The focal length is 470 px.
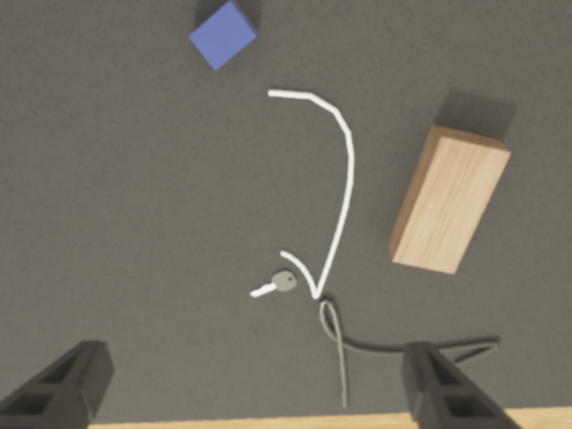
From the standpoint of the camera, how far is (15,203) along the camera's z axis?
0.410 metres

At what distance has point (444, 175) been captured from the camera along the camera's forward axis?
0.352 metres

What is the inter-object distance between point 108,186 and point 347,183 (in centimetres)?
20.0

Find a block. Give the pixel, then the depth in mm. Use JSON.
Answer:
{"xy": [224, 35], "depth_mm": 323}

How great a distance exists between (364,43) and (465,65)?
0.248ft

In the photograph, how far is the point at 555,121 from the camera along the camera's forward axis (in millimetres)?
360

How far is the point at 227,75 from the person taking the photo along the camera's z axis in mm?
354

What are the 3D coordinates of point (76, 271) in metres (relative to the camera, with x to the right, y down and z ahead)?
(-0.196, 0.054, 0.440)

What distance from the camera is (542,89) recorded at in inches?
13.75

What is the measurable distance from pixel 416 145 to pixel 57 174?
11.66 inches

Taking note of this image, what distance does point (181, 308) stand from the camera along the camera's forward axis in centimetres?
45.6

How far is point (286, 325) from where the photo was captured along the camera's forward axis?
0.461 meters

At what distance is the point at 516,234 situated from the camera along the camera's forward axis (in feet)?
1.329

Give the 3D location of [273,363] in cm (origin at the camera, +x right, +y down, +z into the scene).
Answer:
(-1.2, 15.7, 48.5)

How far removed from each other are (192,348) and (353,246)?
0.202 m

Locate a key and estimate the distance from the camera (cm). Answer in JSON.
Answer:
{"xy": [278, 283], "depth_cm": 43.4}
